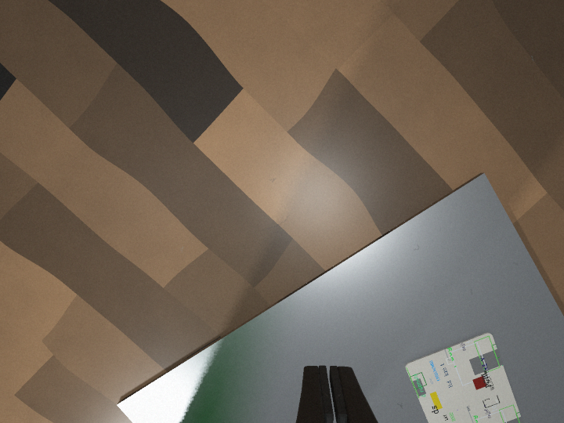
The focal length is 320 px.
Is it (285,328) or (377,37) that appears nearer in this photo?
(377,37)

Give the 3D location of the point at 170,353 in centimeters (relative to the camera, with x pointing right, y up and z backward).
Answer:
(-6.8, -8.6, -19.7)

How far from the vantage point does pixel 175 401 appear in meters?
0.200

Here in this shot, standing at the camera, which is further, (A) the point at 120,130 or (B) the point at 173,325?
(B) the point at 173,325

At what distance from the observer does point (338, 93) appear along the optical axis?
0.549ft

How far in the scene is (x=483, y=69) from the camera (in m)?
0.165

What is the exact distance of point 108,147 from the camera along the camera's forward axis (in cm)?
17.2

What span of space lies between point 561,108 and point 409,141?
8.0cm

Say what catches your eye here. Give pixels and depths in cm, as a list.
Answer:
- card (464, 384): 19.7 cm

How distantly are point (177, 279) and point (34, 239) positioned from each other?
8.3 centimetres

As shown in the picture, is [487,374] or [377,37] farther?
[487,374]

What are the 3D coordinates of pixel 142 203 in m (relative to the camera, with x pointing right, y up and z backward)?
(-0.076, 0.005, -0.178)

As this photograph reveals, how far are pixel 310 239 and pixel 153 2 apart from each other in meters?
0.144

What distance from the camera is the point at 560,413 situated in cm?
20.3

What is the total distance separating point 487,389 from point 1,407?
302 millimetres

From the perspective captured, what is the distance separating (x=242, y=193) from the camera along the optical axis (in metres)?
0.178

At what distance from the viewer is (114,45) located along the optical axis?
16.3 centimetres

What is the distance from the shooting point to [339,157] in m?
0.174
